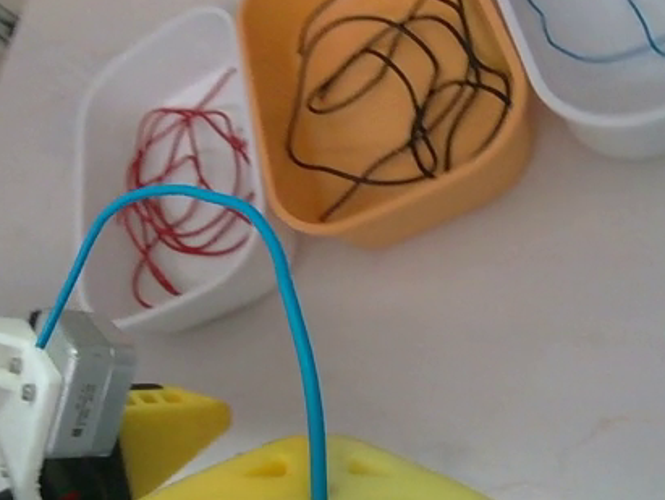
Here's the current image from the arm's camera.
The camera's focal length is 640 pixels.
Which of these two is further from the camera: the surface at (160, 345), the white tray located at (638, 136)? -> surface at (160, 345)
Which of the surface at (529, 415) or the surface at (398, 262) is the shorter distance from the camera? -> surface at (529, 415)
